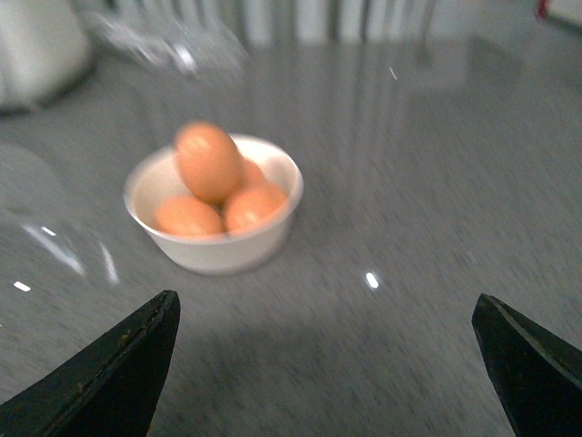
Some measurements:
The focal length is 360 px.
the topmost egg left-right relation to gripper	Left
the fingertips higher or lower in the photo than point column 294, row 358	Higher
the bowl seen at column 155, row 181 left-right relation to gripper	Left
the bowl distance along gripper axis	16.9 centimetres
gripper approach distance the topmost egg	14.0 centimetres
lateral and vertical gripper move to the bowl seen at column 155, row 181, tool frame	10.9 centimetres left / 3.7 centimetres down
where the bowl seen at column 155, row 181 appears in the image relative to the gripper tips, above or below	Above
